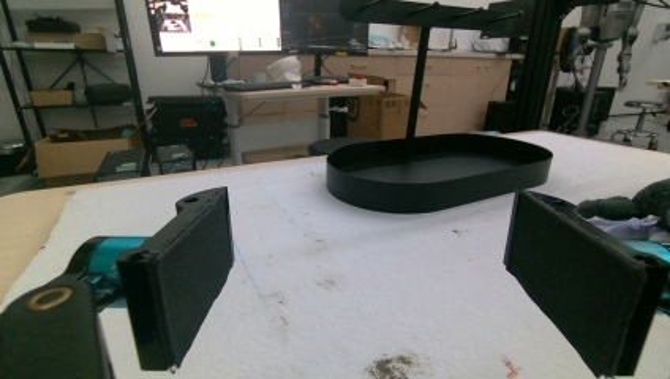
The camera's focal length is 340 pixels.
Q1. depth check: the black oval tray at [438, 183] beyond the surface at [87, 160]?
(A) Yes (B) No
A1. B

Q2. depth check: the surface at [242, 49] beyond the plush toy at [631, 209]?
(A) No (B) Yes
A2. B

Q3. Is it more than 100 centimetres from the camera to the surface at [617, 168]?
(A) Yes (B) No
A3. B

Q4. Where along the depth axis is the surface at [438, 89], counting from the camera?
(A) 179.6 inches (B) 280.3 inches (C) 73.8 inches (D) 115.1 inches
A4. D

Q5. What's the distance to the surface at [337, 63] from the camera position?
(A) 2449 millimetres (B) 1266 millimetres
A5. A

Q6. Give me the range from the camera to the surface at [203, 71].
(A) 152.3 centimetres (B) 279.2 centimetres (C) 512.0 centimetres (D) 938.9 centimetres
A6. B

